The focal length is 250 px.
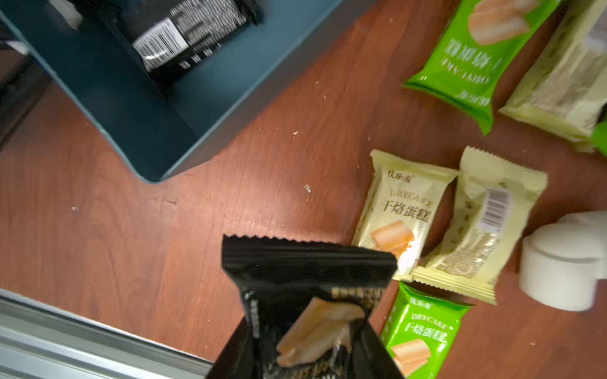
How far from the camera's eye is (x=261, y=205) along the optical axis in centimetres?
17.6

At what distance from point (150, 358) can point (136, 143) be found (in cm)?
19.2

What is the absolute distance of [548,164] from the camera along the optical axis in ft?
0.512

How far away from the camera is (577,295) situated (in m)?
0.139

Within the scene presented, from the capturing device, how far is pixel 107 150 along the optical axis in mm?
176

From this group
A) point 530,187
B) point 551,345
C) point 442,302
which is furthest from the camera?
point 551,345

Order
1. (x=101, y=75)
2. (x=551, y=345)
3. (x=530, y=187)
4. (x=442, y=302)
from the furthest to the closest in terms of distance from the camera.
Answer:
(x=551, y=345) > (x=442, y=302) > (x=530, y=187) > (x=101, y=75)

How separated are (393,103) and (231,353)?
0.488 ft

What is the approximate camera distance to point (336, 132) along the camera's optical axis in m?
0.161

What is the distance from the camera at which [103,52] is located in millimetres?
134

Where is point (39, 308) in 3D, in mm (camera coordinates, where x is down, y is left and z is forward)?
(94, 223, 214)

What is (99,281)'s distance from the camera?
20.0cm

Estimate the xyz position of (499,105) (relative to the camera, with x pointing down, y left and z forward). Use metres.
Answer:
(-0.048, -0.121, 0.149)

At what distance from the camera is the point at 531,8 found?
0.396 feet

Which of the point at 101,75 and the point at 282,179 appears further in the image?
the point at 282,179

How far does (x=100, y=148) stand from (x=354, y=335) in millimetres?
199

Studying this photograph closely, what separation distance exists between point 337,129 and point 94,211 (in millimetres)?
186

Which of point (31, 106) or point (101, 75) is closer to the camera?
point (101, 75)

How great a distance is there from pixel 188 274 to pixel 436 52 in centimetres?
21.7

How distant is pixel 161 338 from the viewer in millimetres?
208

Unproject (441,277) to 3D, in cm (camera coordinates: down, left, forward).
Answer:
(5.2, -8.8, 15.5)

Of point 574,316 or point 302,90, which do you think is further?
point 574,316

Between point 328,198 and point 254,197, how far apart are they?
0.052 meters
